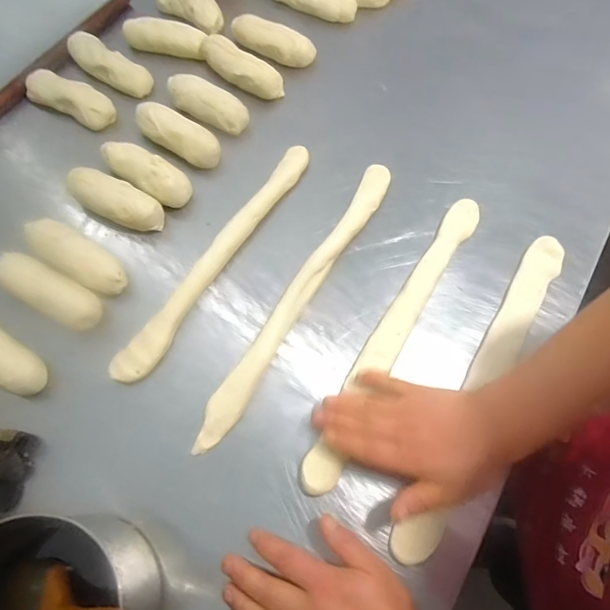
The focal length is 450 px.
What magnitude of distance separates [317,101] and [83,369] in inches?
17.70

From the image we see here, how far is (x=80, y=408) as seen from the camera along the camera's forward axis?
0.461 meters

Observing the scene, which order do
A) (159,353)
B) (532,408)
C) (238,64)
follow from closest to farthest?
(532,408) < (159,353) < (238,64)

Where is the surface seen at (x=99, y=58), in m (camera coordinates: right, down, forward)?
(-0.289, -0.346, 0.632)

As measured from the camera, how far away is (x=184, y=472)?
0.438m

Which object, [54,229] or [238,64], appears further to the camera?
[238,64]

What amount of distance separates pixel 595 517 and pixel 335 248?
426mm

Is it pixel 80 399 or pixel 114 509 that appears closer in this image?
pixel 114 509

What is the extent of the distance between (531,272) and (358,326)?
0.216 m

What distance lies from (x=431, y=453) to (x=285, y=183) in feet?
1.155

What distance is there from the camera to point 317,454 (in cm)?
42.4

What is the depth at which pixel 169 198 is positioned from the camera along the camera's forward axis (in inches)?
21.29

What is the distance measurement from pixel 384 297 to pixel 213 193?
257 mm

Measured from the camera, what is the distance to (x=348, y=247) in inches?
21.31

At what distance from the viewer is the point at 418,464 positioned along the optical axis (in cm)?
38.1

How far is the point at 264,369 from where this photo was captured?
0.463 meters

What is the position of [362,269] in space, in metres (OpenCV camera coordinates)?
(0.067, -0.041, 0.528)

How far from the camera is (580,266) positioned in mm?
530

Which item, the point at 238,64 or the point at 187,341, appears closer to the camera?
the point at 187,341

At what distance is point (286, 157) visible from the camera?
58.5 centimetres

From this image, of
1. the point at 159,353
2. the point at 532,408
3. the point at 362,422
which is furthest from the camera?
the point at 159,353

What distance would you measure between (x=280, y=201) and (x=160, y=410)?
0.275 metres

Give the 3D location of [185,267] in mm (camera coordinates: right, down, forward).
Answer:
(-137, -43, 520)
